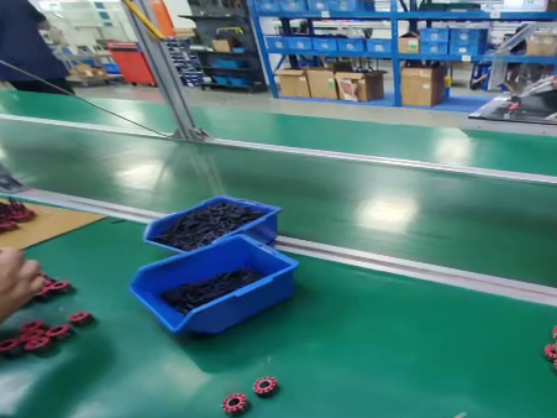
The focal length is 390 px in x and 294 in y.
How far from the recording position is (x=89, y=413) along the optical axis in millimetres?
382

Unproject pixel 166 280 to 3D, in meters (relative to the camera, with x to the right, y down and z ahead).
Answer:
(-0.112, 0.105, 0.494)

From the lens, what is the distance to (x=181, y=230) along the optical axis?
23.73 inches

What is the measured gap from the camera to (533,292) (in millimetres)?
372

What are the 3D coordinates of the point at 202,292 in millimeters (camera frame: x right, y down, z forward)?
(-78, 126, 493)

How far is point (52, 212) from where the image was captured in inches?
32.23

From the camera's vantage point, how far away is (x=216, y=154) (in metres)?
1.30

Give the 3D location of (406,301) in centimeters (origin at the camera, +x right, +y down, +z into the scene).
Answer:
(13.7, 13.7, 41.2)

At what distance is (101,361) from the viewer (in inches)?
17.79

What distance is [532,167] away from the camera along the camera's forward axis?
1.31 meters

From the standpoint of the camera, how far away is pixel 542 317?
1.103 ft

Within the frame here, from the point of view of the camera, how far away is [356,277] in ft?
1.55
